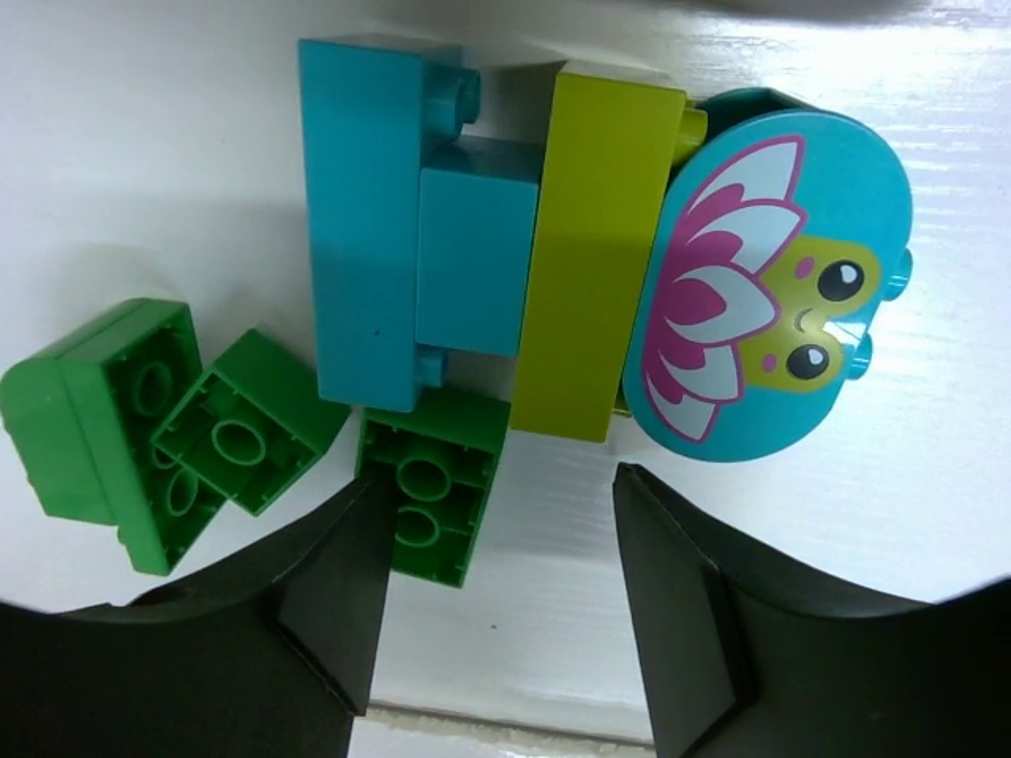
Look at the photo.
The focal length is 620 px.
Left or right: which way does the green brick at column 86, row 401 travel to reach the green lego at column 250, row 427 in this shot?
A) left
B) right
Answer: B
For the lime-yellow brick at column 623, row 125 to reach the green lego at column 250, row 427, which depth direction relative to the camera is needed: farther or closer?
A) farther
B) closer
Answer: A
is the green brick at column 86, row 401 left or right of the lime-yellow brick at column 623, row 125 in this picture?
A) left
B) right
Answer: A
For reaching the green brick at column 86, row 401, does the lime-yellow brick at column 623, row 125 go up or down in the picture?
A) down
B) up
Answer: A
Up or down: where is the lime-yellow brick at column 623, row 125 in the image relative to the green lego at column 250, row 427?
A) down
B) up
Answer: B
Is a gripper opening of 7cm too small to fit around the green lego at column 250, row 427?
A) Yes
B) No
Answer: B
